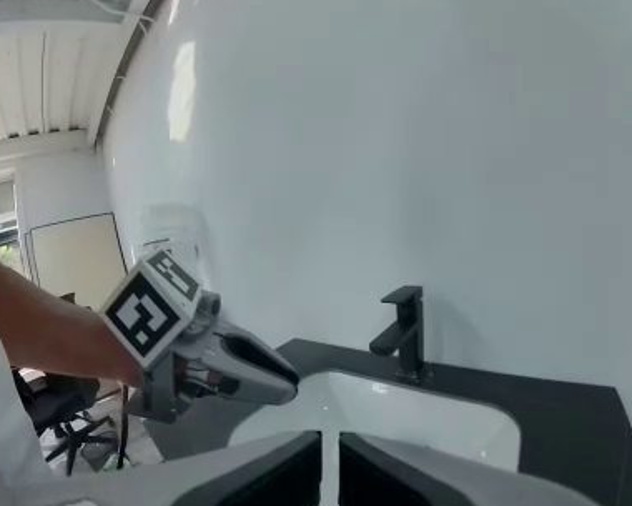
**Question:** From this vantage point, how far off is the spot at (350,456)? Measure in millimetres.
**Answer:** 73 mm

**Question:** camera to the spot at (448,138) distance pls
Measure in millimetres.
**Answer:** 412 mm

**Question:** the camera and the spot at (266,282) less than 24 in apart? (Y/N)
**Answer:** N

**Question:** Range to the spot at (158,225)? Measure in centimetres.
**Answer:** 90.2 cm

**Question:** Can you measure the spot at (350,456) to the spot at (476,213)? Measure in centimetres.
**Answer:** 44.3 cm

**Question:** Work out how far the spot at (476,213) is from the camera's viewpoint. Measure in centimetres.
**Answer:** 39.5 cm

